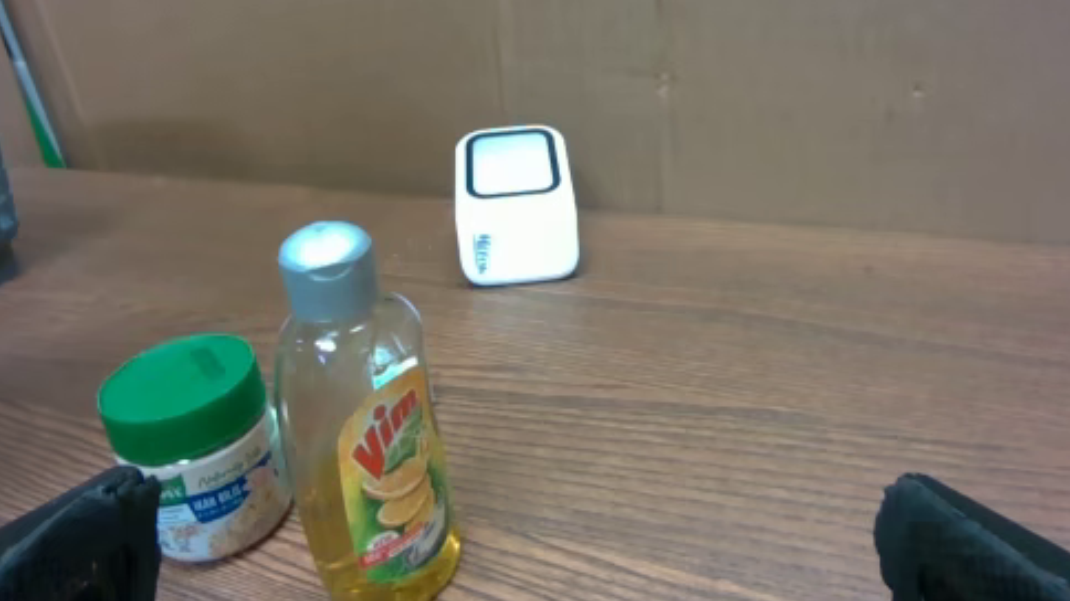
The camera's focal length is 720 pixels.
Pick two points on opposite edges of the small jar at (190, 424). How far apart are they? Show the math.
Actual size ~ 10.1 cm
Edges: (163, 343), (233, 553)
Size in the image = sqrt((233 - 163)**2 + (553 - 343)**2) = 221 px
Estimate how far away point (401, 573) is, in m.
0.278
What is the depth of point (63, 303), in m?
0.574
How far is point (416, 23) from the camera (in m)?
0.667
